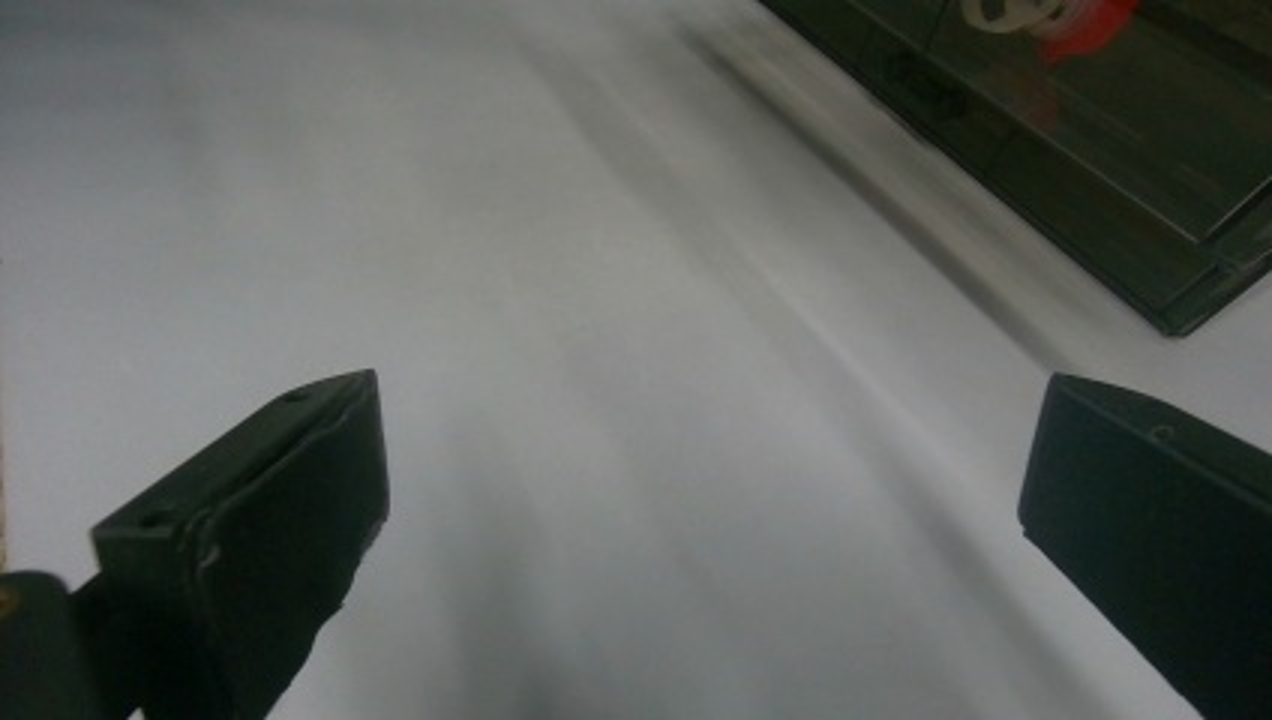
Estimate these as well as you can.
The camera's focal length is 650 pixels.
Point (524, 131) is 0.0 cm above the table.
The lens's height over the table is 14.5 cm.
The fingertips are 5.0 cm off the table.
